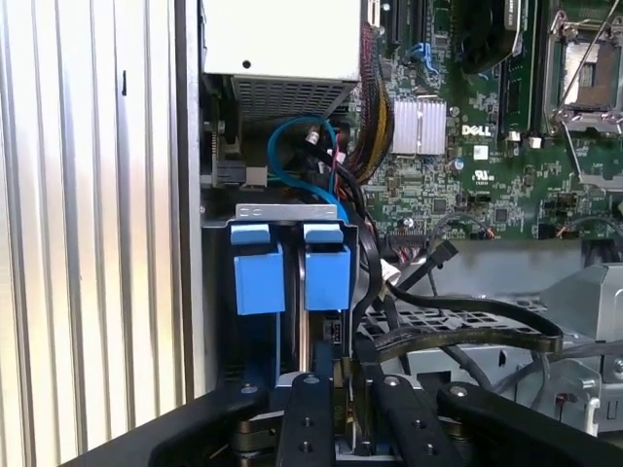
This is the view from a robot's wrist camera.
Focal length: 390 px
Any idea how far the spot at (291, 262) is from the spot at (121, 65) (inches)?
8.9 in
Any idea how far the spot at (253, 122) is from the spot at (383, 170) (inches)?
4.7 in
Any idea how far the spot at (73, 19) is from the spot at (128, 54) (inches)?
1.7 in
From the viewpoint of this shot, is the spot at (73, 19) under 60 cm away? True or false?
true
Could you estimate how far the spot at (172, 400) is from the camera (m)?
0.318 m
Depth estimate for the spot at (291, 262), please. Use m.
0.179 m
